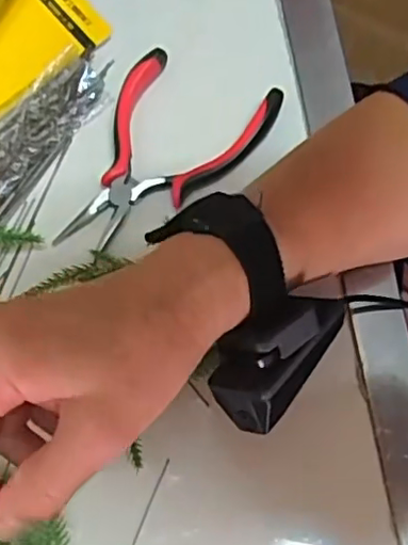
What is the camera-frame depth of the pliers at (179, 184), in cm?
34.8
